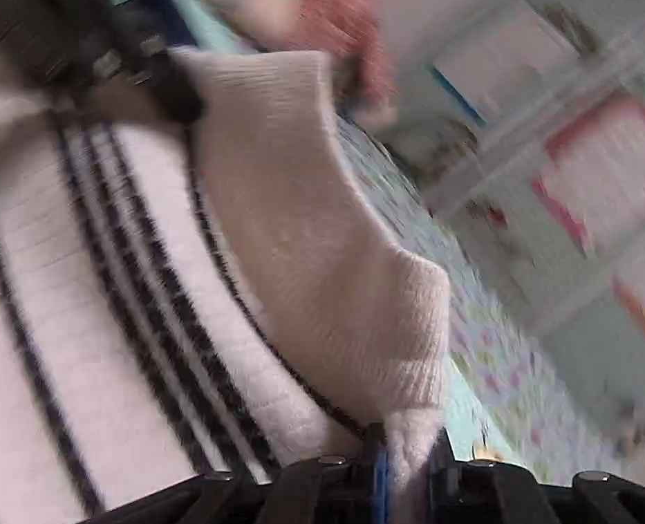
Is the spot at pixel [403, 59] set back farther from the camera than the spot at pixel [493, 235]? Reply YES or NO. YES.
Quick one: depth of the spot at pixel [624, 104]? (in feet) 6.1
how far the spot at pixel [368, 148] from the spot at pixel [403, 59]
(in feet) 4.6
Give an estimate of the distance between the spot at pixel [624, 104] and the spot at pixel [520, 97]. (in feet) 1.5
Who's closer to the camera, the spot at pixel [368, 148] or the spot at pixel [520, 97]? spot at pixel [368, 148]
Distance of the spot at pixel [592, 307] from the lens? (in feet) 6.0
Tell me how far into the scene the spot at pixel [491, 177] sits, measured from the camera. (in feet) 7.0
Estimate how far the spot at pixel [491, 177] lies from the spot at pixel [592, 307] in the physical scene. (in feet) 2.3
